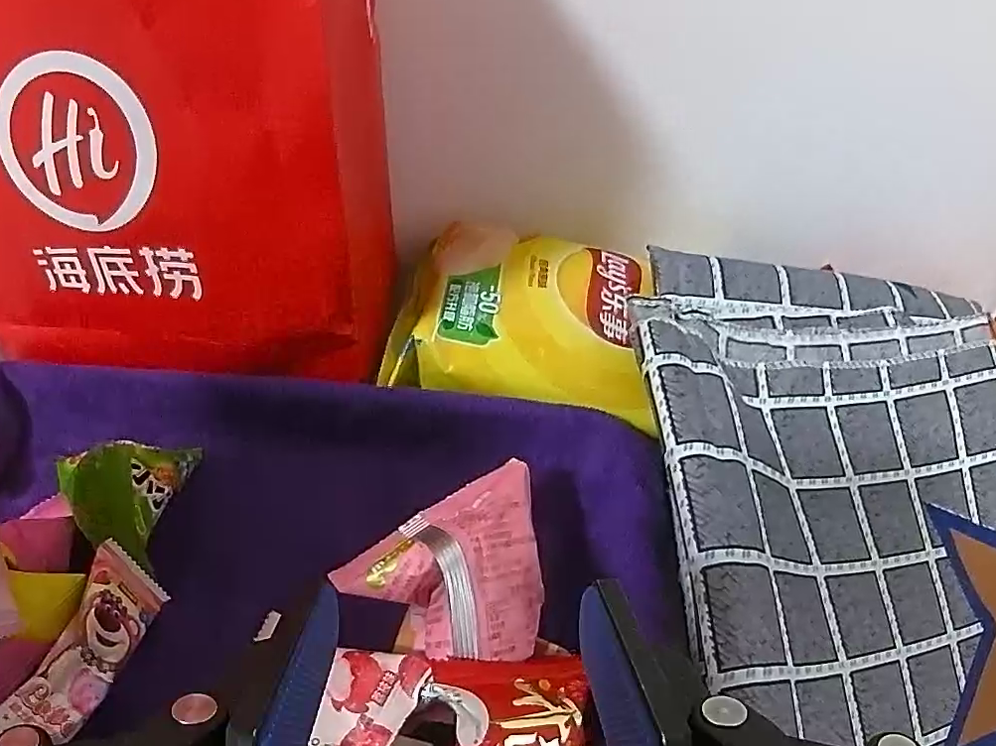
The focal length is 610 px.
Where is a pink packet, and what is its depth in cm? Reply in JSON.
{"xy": [468, 566], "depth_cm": 19.2}
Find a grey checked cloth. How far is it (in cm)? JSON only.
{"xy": [863, 496], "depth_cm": 24.2}
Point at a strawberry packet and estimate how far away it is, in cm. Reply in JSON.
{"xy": [357, 743], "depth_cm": 17.2}
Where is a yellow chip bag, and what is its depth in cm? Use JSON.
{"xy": [527, 327], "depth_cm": 28.1}
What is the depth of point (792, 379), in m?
0.266
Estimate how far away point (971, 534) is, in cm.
22.8
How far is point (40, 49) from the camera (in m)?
0.143
